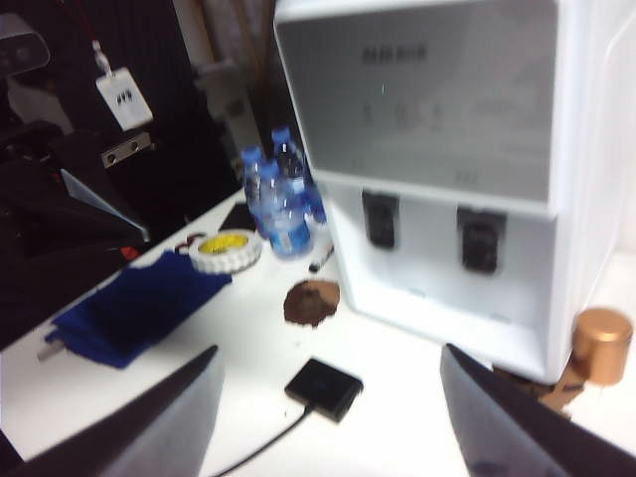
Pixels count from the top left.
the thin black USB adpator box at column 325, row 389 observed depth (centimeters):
47.3
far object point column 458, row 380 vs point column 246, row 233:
point column 246, row 233
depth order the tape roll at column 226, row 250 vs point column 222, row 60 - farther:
point column 222, row 60
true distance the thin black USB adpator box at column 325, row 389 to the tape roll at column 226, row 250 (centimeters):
35.7
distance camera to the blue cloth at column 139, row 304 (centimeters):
68.6
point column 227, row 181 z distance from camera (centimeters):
126.3
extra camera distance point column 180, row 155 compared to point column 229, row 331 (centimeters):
52.1
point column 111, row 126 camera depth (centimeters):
98.9
